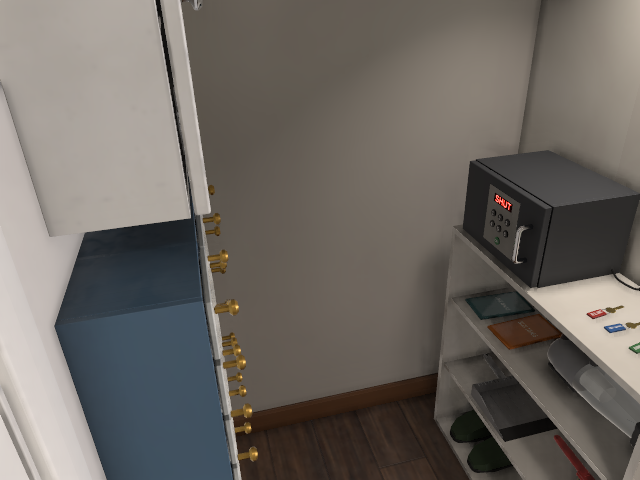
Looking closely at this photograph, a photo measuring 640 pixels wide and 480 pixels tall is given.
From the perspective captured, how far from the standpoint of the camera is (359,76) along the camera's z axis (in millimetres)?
1576

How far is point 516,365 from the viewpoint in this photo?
1.529 metres

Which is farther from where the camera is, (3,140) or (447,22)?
(447,22)

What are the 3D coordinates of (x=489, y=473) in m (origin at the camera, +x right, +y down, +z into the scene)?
(0.623, 0.858, 1.893)

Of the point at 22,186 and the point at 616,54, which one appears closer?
the point at 22,186

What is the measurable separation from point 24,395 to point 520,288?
1.287m

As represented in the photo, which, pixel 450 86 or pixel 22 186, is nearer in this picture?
pixel 22 186

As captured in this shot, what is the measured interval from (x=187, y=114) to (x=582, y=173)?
4.352 ft

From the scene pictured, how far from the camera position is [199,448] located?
1.842 ft

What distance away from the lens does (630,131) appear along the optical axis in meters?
1.355

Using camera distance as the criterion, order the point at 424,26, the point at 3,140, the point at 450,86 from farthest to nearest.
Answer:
1. the point at 450,86
2. the point at 424,26
3. the point at 3,140

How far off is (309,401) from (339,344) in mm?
294

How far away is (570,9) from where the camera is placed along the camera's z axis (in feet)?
4.914

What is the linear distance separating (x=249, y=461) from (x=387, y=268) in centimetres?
92.0

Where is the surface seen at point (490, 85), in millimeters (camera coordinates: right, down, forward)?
(562, -509, 1699)

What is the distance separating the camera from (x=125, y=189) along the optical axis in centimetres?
47.9

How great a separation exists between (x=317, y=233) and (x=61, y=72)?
4.542 ft

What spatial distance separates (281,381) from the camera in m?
2.050

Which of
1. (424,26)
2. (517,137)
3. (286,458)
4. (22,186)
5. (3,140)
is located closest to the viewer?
(3,140)

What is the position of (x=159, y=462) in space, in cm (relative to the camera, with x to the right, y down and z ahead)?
(-17.3, 24.0, 55.6)

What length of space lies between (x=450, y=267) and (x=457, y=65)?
66.9cm

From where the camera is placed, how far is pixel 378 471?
1938mm

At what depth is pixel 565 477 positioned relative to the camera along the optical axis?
5.024 feet
